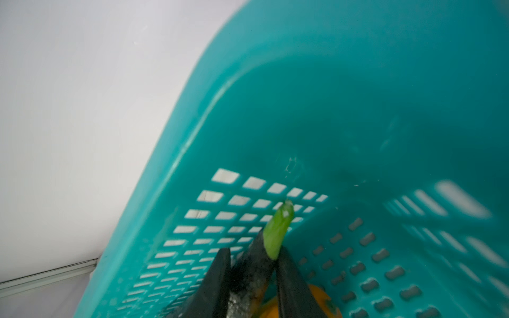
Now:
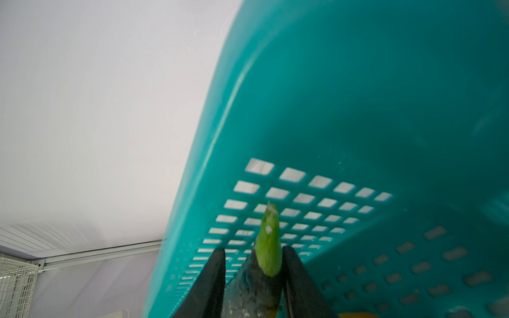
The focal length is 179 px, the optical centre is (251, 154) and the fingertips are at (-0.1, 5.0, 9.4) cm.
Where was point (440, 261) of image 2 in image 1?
[358, 245]
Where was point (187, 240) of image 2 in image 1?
[134, 257]
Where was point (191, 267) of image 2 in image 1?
[136, 287]
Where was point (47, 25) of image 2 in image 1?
out of view
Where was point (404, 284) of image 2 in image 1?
[334, 268]
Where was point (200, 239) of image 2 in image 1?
[152, 253]
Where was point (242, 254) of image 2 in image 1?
[198, 263]
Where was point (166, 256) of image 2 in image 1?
[107, 274]
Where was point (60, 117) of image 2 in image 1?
out of view
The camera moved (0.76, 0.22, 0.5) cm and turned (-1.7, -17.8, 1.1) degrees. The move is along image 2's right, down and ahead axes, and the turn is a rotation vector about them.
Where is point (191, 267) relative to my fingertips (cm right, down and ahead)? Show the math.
Same point in image 1: (136, 287)
Lens distortion: small
Corrected for the turn = (136, 287) rotated by (1.7, 17.8, -1.1) degrees = (207, 264)
Shift in x = 207 - 191 = 16 px
Pixels from centre = 207 - 251 = -44 px
Depth = (focal length · move right - pixels from centre · move ahead) / shift = (179 · 0.76 - (-44) · 0.5) / 16 = (136.04 - (-22)) / 16 = 158.04 / 16 = 9.9 cm
Right of the camera ≈ -3.3 cm
Down from the camera ≈ 5.9 cm
From the fingertips = (right, down, depth) - fingertips = (-3.3, 5.9, 9.9) - (-0.1, 5.0, 9.4) = (-3.2, 0.9, 0.5) cm
Between the fingers? maybe
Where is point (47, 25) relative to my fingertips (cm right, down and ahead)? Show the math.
Same point in image 1: out of view, so can't triangulate
Estimated depth ≈ 9.5 cm
Right of the camera ≈ -10.9 cm
Down from the camera ≈ -6.4 cm
From the fingertips = (right, down, depth) - fingertips = (-10.9, -6.4, 9.5) - (-0.1, 5.0, 9.4) = (-10.8, -11.4, 0.1) cm
Between the fingers? no
